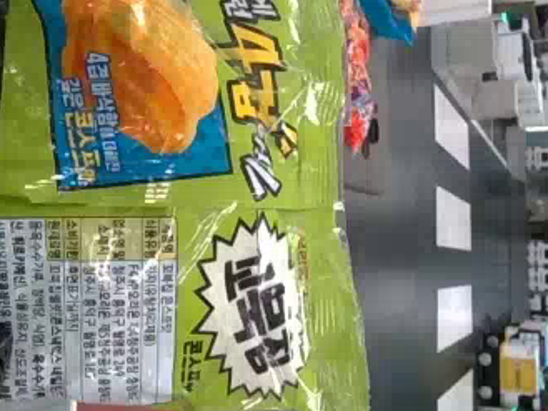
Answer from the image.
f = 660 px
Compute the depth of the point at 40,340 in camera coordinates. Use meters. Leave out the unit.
0.164
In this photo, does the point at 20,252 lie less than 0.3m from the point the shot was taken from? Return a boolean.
True
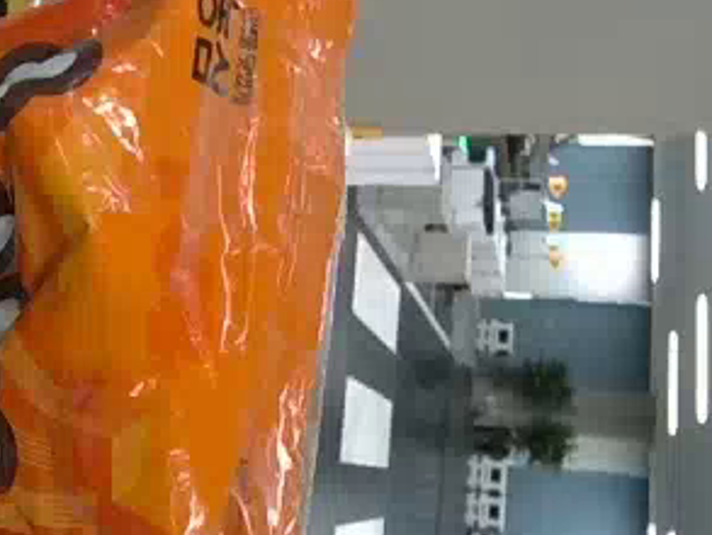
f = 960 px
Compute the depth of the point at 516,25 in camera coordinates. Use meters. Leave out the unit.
1.808
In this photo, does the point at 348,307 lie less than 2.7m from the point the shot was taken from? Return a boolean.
False
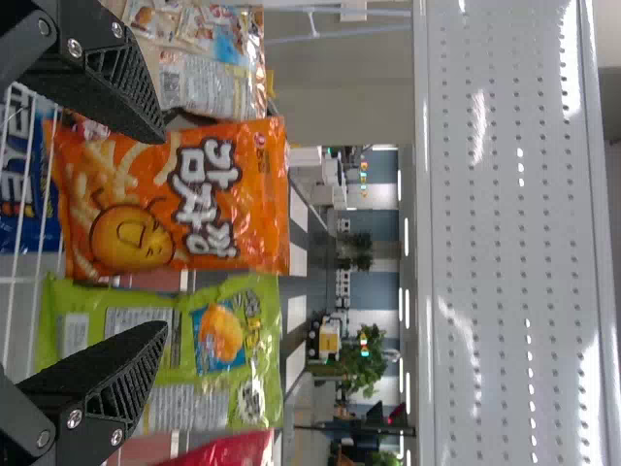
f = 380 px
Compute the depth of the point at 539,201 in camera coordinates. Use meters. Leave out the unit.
0.394
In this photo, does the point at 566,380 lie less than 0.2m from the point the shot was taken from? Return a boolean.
False
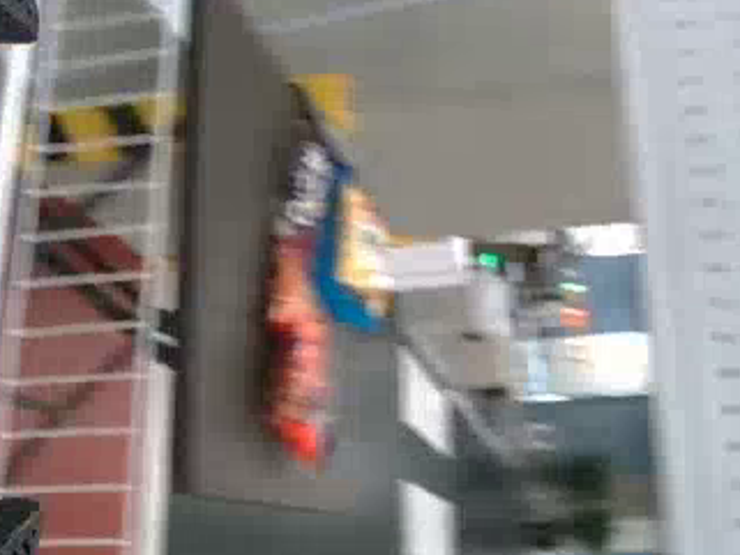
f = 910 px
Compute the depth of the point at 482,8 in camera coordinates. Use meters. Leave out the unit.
1.837
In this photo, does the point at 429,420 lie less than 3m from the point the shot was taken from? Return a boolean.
False
